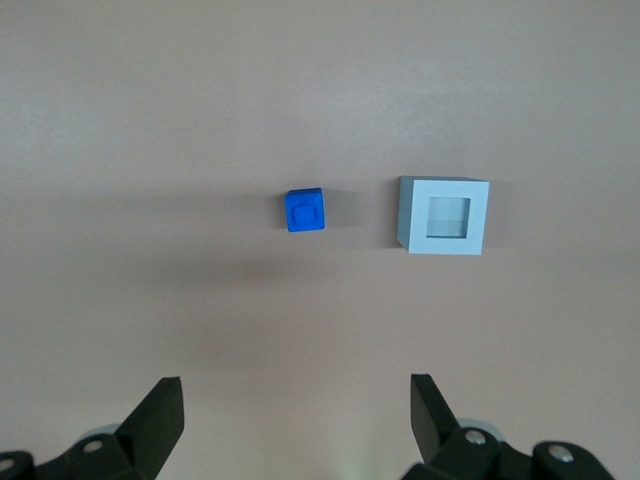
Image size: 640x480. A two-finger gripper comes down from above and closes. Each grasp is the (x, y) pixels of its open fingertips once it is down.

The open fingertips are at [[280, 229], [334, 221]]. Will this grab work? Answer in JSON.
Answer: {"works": true}

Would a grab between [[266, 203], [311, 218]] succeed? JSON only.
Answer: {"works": false, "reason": "finger_hits_object"}

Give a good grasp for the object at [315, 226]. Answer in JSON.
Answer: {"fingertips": [[279, 210], [332, 208]]}

